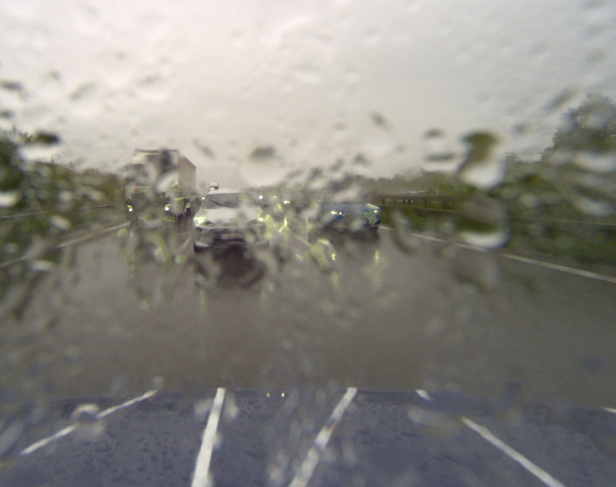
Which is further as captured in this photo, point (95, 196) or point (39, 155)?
point (95, 196)

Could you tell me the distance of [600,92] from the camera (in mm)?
65868

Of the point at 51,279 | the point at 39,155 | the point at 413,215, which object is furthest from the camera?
the point at 39,155

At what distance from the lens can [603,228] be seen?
966 cm

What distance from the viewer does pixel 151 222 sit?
18.2 m

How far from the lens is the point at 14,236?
1368cm

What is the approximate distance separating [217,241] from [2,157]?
19594 mm

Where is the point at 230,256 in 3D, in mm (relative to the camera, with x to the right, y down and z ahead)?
(-1988, 314, 9388)

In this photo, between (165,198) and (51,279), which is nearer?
(51,279)

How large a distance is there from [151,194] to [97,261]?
10010 mm

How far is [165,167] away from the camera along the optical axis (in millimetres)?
18247

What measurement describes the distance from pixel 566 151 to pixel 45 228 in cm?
5718

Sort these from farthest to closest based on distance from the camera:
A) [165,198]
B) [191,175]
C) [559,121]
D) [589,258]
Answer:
[559,121] > [191,175] > [165,198] > [589,258]

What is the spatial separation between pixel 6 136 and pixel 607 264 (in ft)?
94.1

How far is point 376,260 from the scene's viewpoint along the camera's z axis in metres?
9.46

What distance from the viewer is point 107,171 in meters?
51.1

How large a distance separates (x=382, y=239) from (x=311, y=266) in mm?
4883

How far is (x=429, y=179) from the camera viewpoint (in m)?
75.3

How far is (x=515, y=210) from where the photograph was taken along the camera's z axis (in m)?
11.5

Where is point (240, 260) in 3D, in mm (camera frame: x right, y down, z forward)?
(-1624, 400, 8757)

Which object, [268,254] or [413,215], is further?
[413,215]

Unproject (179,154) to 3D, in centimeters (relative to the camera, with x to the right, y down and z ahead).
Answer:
(-749, -503, 2087)

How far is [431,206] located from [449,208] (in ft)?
7.32
